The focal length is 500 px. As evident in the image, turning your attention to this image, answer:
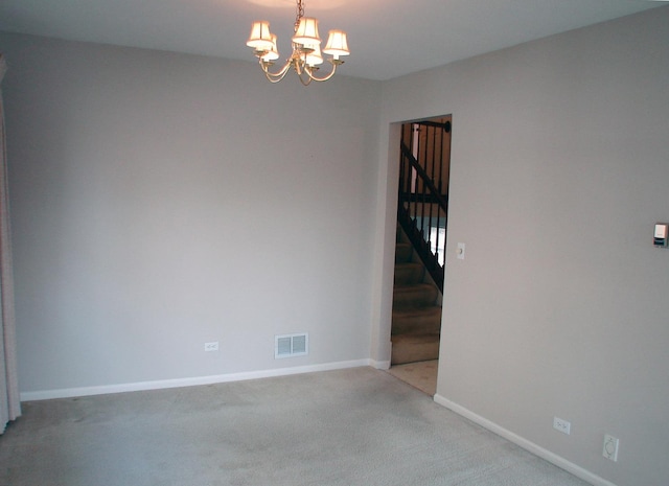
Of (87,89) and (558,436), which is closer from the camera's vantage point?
(558,436)

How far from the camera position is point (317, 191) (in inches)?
180

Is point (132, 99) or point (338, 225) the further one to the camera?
point (338, 225)

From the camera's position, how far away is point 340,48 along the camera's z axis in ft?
7.64

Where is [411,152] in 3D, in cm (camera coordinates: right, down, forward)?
(95, -112, 622)

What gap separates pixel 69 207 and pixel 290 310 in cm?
198

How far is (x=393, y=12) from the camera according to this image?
287cm

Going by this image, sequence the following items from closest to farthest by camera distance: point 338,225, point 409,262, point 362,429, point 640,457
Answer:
point 640,457 → point 362,429 → point 338,225 → point 409,262

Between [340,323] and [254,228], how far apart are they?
1.24 m

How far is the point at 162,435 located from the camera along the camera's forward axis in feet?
11.0

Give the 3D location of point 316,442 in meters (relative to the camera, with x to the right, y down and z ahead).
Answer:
(-0.12, 1.33, 3.35)

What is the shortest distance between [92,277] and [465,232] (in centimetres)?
289

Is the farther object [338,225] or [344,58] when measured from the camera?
[338,225]

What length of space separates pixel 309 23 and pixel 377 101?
2.61m

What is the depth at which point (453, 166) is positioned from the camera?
393 centimetres

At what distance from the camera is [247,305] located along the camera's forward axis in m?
4.39

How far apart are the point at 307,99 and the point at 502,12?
2.04m

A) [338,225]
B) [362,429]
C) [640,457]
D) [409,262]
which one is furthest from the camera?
[409,262]

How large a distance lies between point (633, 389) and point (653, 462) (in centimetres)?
37

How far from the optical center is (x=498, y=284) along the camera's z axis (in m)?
3.58

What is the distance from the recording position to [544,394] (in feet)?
10.6

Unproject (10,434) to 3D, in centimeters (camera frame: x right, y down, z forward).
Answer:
(-211, 124, 328)

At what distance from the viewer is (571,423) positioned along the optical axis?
3070 millimetres
